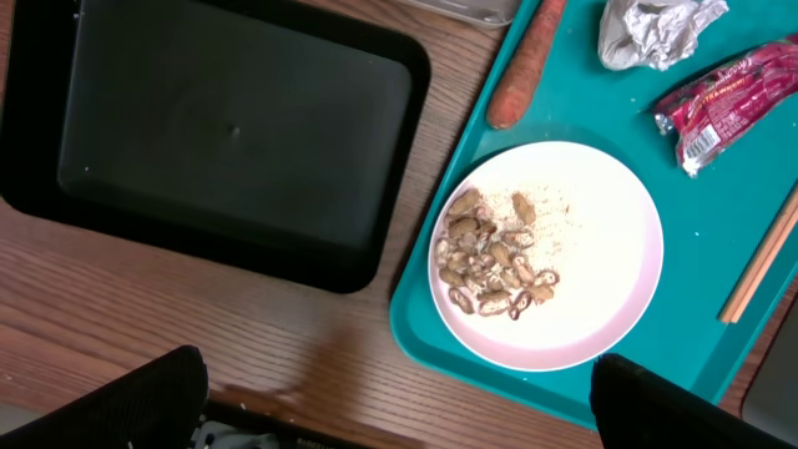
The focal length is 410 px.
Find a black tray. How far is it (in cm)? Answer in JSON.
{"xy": [212, 116], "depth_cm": 30.5}
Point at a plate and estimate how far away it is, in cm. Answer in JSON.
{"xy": [596, 228], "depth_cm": 32.7}
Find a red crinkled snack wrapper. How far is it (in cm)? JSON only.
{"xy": [716, 106], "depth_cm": 29.3}
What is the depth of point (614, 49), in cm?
28.3
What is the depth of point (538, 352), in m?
0.347
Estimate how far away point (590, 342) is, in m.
0.343
